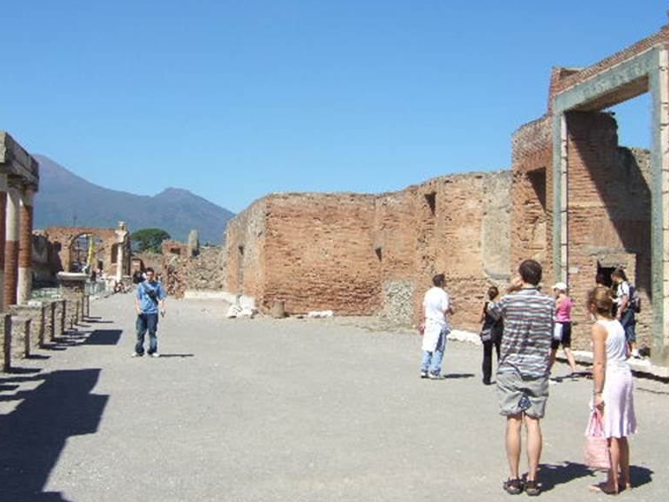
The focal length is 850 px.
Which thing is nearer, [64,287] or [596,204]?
[596,204]

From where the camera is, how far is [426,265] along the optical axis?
25.2 metres

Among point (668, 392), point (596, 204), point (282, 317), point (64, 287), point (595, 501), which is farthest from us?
point (282, 317)

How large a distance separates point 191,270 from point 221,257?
2.65m

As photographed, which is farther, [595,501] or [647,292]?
[647,292]

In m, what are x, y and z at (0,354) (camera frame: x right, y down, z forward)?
(-5.03, 1.56, 12.60)

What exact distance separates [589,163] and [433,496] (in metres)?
13.5

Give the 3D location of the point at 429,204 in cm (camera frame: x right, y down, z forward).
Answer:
(288, -140, 2581)

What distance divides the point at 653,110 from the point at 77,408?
10.8 meters

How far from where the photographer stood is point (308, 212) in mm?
30612

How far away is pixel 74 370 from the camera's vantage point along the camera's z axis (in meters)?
13.2

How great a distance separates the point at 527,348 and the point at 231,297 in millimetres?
35767

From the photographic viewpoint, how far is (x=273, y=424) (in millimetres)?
8928

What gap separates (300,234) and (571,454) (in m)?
22.9

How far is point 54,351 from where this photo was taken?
631 inches

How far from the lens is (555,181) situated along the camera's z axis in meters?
18.4

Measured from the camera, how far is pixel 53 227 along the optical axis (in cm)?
6908

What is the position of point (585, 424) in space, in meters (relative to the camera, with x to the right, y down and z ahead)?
(2.78, 1.92, 9.56)

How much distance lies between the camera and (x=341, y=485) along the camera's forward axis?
21.3 ft

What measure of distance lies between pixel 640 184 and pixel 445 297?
7342mm

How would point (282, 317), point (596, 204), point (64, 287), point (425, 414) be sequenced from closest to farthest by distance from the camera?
1. point (425, 414)
2. point (596, 204)
3. point (64, 287)
4. point (282, 317)

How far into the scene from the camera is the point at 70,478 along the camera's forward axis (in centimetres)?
653

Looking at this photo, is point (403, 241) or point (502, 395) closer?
point (502, 395)
